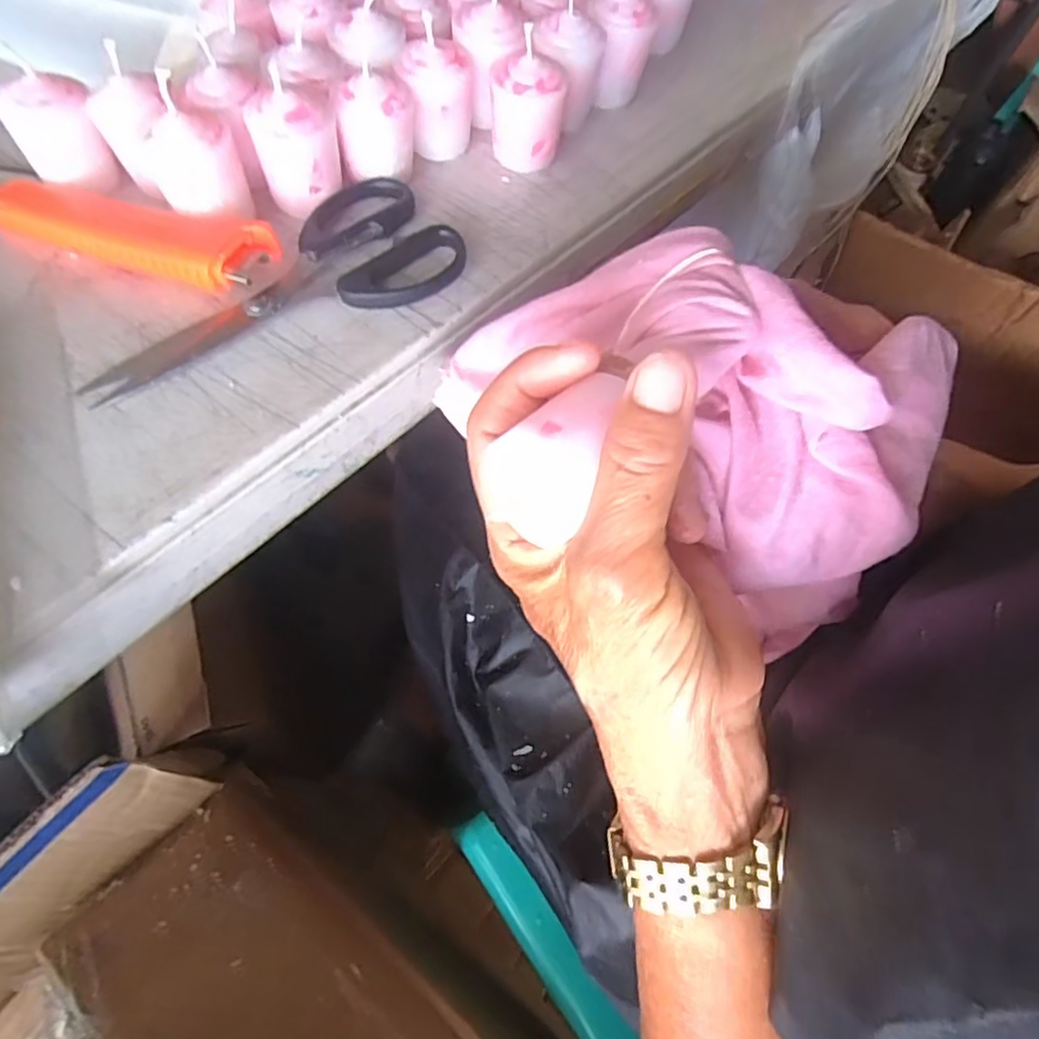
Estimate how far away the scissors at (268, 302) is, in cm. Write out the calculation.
Edge pixels: (78, 391), (465, 266)
Actual size across the line of sight ≈ 18.4 cm
Size in pixels = √((465 - 78)² + (391 - 266)²) = 407 px
Focal length ≈ 620 px
Depth = focal length · actual size / size in pixels = 620 · 18.4 / 407 = 28.0 cm
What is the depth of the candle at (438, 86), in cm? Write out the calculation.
Edge pixels: (422, 12), (458, 157)
Actual size across the line of sight ≈ 7.5 cm
Size in pixels = √((458 - 422)² + (157 - 12)²) = 149 px
Depth = focal length · actual size / size in pixels = 620 · 7.5 / 149 = 31.2 cm
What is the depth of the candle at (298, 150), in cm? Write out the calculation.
Edge pixels: (270, 63), (319, 204)
Actual size across the line of sight ≈ 6.9 cm
Size in pixels = √((319 - 270)² + (204 - 63)²) = 149 px
Depth = focal length · actual size / size in pixels = 620 · 6.9 / 149 = 28.7 cm
